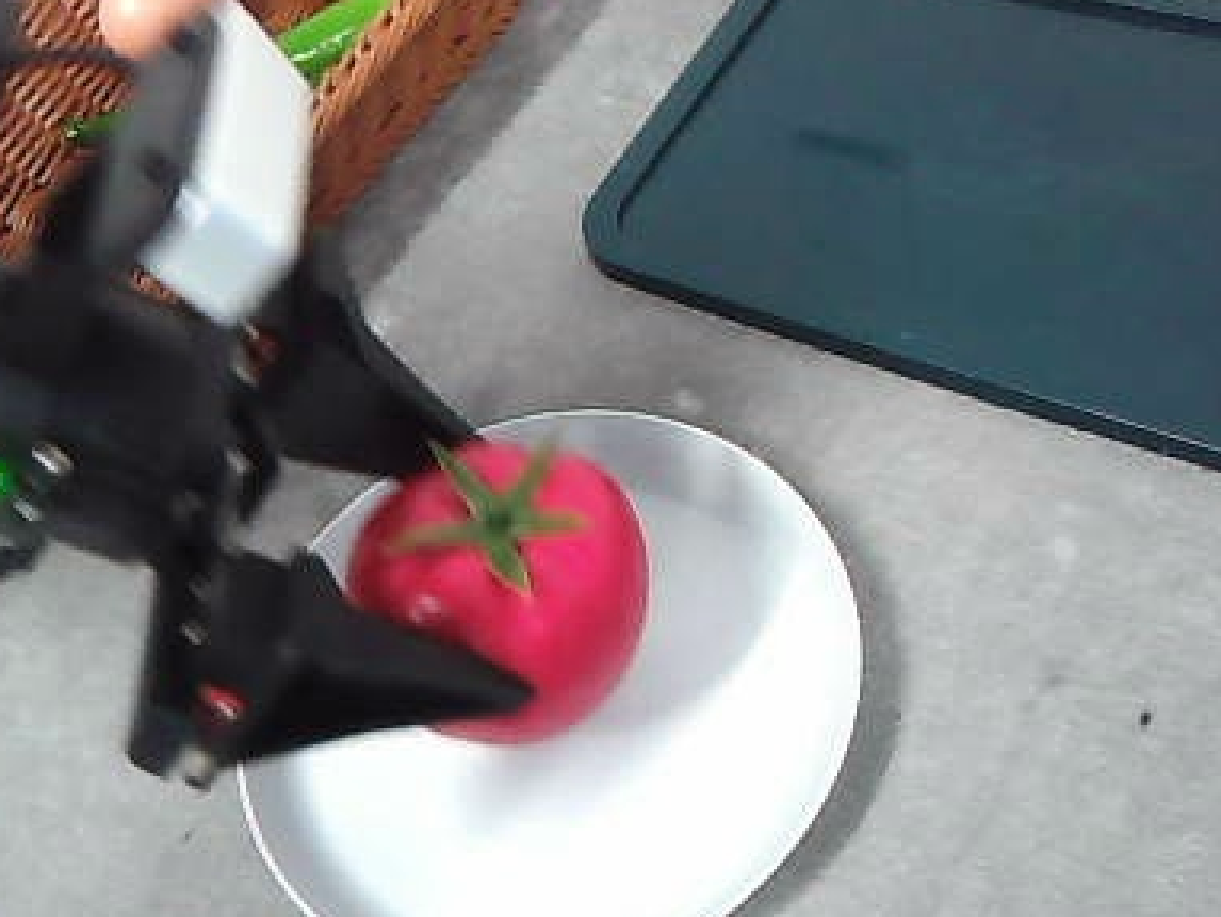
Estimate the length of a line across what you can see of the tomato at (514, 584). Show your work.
Actual size ≈ 7.3 cm
Endpoints: (435, 471), (598, 704)
Size in pixels = √((598 - 435)² + (704 - 471)²) = 284 px
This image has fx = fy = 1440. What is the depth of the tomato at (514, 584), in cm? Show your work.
Depth = focal length × actual size / size in pixels = 1440 × 7.3 / 284 = 37.0 cm
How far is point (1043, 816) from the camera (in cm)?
37.0
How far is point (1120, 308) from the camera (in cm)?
42.6
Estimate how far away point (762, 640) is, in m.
0.412
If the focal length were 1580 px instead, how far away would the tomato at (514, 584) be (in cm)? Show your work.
Depth = focal length × actual size / size in pixels = 1580 × 7.3 / 284 = 40.6 cm
